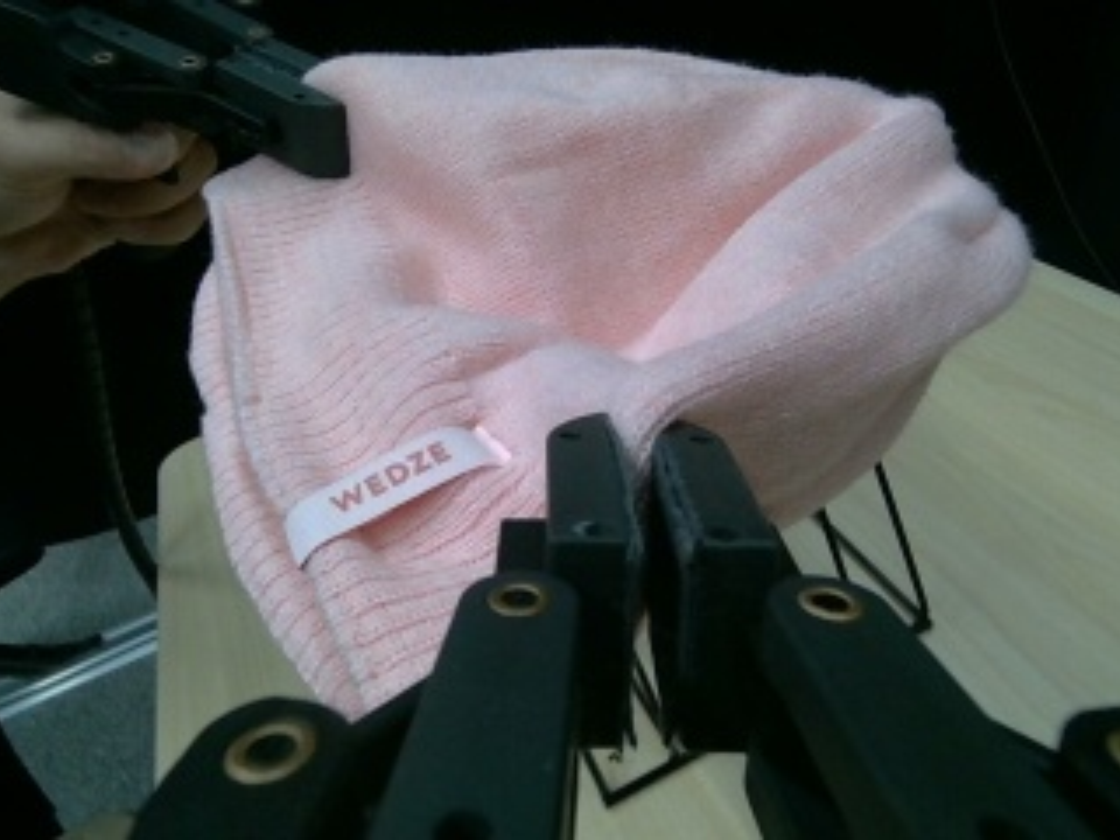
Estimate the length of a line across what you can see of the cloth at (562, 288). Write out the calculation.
Actual size ≈ 18.4 cm
Edges: (208, 448), (942, 119)
Apparent size = √((942 - 208)² + (448 - 119)²) = 804 px
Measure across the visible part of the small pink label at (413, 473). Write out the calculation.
Actual size ≈ 4.2 cm
Edges: (289, 537), (488, 436)
Apparent size = √((488 - 289)² + (537 - 436)²) = 223 px
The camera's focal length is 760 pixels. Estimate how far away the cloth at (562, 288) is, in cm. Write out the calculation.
Depth = focal length · actual size / apparent size = 760 · 18.4 / 804 = 17.4 cm
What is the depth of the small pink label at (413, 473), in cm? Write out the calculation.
Depth = focal length · actual size / apparent size = 760 · 4.2 / 223 = 14.3 cm
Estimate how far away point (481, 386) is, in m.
0.161
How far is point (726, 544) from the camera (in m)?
0.075
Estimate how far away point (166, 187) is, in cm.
26.4
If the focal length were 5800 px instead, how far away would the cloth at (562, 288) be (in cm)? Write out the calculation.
Depth = focal length · actual size / apparent size = 5800 · 18.4 / 804 = 132.7 cm
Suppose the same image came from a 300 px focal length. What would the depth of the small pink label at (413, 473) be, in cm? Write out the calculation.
Depth = focal length · actual size / apparent size = 300 · 4.2 / 223 = 5.7 cm
